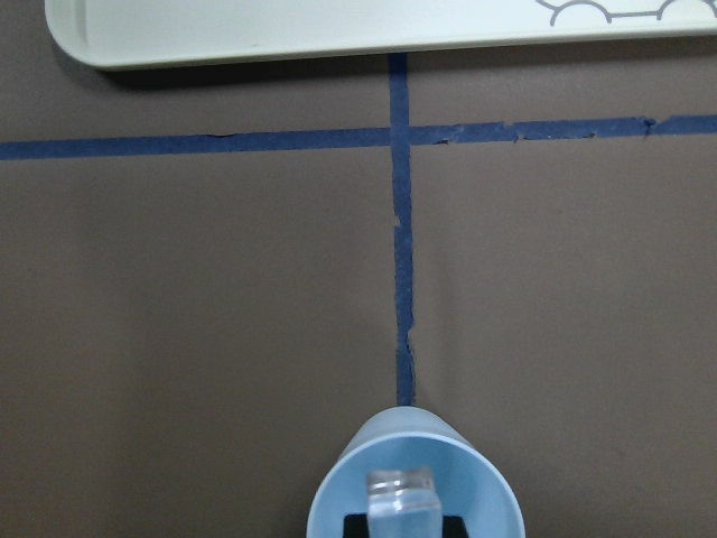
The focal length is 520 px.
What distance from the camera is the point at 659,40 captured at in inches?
10.40

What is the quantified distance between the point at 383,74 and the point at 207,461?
0.222 meters

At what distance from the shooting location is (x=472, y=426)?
10.41 inches

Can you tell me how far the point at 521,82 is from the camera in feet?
0.877

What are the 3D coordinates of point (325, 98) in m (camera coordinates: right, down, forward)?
(-0.018, -0.089, 0.272)

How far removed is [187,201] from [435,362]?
0.155 metres

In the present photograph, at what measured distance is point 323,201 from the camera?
10.68 inches

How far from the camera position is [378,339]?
268mm

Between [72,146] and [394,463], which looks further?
[72,146]

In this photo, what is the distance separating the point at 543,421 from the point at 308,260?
0.146m

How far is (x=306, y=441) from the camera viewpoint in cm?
26.9

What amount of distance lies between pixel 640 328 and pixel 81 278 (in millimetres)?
292

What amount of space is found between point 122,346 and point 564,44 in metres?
0.280

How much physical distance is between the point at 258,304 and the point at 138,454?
102 mm

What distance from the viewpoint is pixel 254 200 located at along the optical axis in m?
0.273

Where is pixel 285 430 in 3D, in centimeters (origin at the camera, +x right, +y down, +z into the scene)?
(-3.9, 8.5, 26.9)

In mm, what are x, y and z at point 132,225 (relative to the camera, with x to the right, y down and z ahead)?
(-121, -22, 276)

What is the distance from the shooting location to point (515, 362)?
0.866ft

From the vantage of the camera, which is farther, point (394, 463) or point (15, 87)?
point (15, 87)

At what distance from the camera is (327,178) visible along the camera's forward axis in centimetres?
27.1
